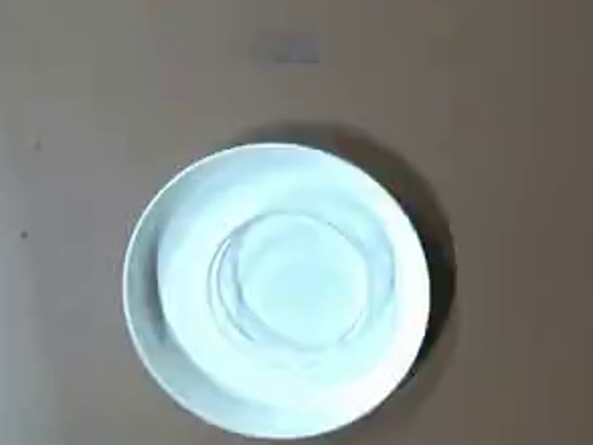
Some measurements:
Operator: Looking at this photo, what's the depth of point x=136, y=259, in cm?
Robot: 48.1 centimeters
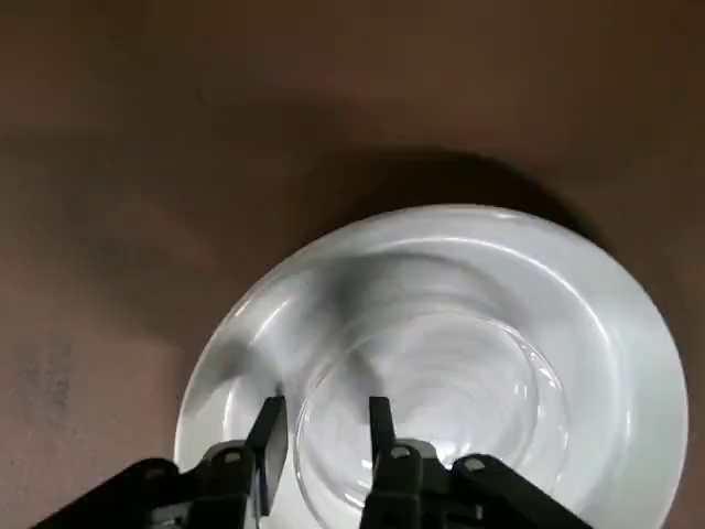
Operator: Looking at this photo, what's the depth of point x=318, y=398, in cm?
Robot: 16.0 centimeters
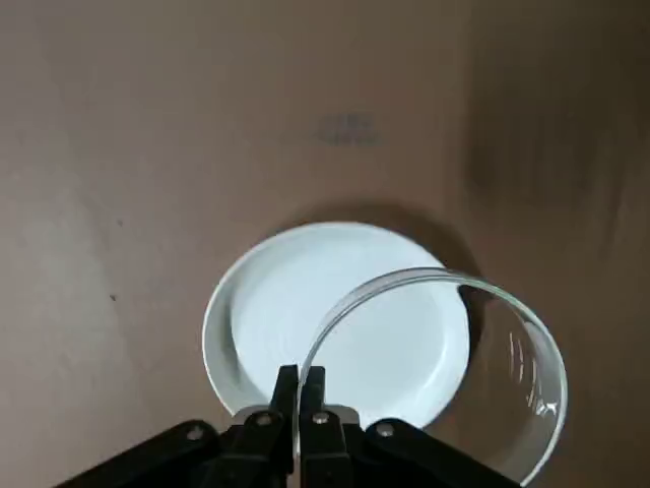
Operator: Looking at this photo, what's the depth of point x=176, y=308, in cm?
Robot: 28.1 centimeters
